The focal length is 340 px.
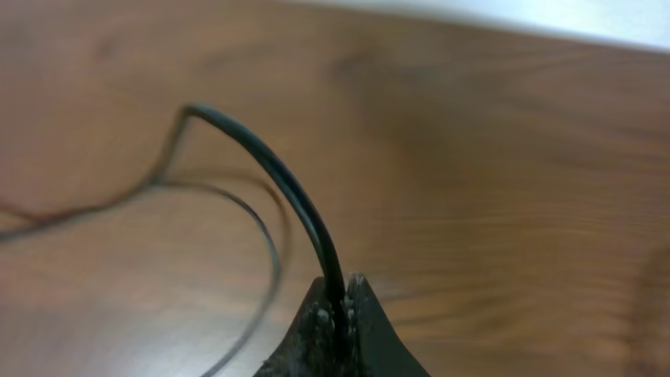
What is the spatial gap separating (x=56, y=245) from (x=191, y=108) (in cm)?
18.2

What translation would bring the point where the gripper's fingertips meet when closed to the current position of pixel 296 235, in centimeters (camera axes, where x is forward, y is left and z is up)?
(24.3, 3.5, -1.3)

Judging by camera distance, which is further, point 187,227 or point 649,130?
point 649,130

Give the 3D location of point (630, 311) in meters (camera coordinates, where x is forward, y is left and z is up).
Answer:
(0.350, -0.311, -0.130)

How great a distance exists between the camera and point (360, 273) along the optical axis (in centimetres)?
33.6

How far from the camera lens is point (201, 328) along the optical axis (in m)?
0.32

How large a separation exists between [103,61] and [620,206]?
58.3 centimetres

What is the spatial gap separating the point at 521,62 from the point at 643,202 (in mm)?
207

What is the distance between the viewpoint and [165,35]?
0.37 meters

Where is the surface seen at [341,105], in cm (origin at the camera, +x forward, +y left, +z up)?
(36.9, -1.1, 8.9)

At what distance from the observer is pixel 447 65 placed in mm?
389

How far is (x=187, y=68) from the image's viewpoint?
362mm

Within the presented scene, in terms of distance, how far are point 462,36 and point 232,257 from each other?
35.7cm

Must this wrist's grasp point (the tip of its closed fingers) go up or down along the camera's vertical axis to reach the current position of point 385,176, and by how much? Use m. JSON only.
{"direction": "up", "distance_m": 0.046}

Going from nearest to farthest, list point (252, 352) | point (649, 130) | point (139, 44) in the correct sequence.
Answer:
point (252, 352) → point (139, 44) → point (649, 130)

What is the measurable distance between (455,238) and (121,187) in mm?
340

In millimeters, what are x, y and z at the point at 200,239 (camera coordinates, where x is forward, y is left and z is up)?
(330, 128, -51)

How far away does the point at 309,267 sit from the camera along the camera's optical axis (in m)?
0.33

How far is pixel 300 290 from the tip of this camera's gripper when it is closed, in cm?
24.5

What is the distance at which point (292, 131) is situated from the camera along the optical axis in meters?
0.36

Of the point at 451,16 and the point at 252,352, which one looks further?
the point at 451,16

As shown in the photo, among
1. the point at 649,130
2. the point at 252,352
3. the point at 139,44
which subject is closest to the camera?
the point at 252,352

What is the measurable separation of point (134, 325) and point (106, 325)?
25 millimetres

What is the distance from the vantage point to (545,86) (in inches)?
15.53

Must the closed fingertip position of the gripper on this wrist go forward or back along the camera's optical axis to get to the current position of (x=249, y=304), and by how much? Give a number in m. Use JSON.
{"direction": "forward", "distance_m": 0.228}

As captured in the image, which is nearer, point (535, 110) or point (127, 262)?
point (127, 262)

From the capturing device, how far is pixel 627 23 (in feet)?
1.26
